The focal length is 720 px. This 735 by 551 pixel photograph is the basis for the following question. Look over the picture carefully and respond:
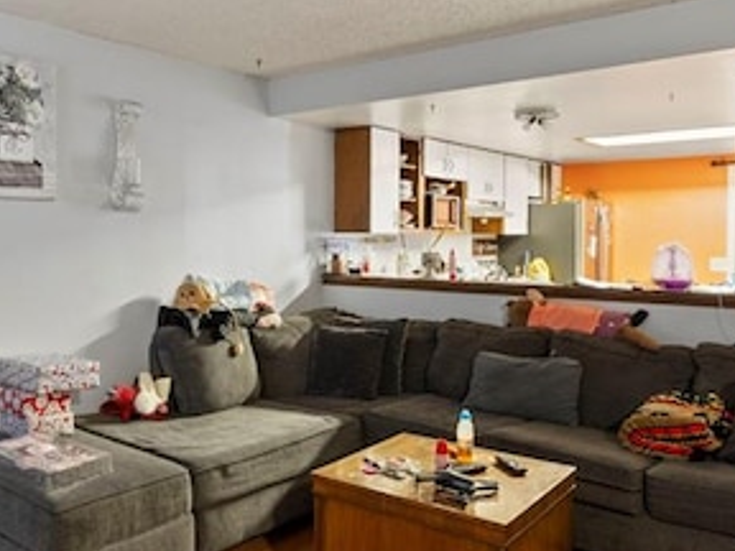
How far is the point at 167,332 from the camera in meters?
3.64

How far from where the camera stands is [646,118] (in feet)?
17.2

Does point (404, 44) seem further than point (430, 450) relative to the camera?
Yes

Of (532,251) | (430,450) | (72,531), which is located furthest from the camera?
(532,251)

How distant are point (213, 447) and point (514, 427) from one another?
4.63 feet

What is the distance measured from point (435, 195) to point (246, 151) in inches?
77.8

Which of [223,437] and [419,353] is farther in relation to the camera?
[419,353]

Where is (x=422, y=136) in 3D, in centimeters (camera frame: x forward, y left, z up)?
(572, -38, 107)

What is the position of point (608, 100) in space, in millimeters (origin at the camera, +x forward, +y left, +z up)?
(4537, -1358, 1023)

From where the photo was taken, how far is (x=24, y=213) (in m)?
3.18

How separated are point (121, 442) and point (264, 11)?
2030mm

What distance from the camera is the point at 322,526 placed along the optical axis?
8.79 feet

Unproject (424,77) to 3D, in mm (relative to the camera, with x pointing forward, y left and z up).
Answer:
(4165, -287, 1109)

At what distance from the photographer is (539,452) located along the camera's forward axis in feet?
10.8

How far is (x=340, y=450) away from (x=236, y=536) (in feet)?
2.61

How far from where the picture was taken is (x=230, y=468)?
2939mm

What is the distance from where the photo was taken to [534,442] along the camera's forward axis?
3317 mm

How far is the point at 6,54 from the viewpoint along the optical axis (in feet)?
10.1

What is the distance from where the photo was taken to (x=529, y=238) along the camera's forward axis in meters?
7.36

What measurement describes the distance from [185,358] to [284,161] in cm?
180

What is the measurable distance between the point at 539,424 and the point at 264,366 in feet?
4.72

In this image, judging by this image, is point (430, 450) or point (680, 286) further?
point (680, 286)

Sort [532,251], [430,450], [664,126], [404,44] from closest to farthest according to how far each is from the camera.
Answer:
1. [430,450]
2. [404,44]
3. [664,126]
4. [532,251]
